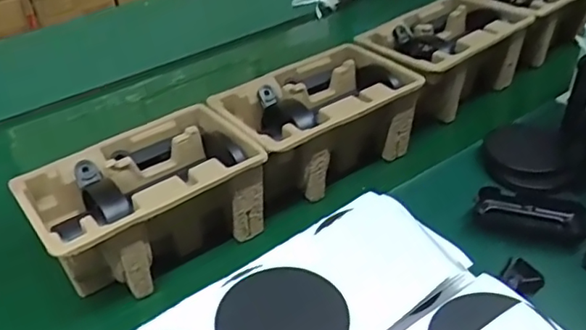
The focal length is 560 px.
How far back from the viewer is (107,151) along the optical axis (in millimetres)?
603

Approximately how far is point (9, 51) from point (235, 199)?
89.8 centimetres

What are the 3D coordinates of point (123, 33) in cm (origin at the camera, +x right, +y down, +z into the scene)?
(-37.7, -29.2, 125.3)

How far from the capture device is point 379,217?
1.574 ft

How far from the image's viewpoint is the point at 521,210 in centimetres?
61.2

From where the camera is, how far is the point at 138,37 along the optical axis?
1.243m

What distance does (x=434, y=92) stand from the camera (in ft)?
2.459

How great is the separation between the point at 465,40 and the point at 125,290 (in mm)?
524

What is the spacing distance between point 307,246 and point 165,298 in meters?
0.172

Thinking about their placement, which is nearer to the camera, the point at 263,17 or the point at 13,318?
the point at 13,318

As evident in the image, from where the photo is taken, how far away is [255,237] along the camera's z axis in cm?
62.4

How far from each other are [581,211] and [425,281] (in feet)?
0.854

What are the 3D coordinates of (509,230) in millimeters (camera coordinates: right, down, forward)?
(227, 69, 591)

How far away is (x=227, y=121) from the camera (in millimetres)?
620

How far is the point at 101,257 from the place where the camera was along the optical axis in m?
0.526

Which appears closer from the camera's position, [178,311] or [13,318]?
[178,311]

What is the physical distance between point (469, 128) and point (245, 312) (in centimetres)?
49.4

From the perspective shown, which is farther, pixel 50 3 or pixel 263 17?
pixel 50 3

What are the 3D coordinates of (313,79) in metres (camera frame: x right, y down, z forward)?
(0.027, -0.110, 0.727)

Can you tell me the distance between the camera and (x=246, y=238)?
62.2cm

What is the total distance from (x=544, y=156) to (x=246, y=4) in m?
0.758

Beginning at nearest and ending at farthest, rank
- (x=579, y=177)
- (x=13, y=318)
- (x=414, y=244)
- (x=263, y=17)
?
(x=414, y=244), (x=579, y=177), (x=13, y=318), (x=263, y=17)

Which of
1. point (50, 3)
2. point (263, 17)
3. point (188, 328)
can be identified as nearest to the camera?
point (188, 328)
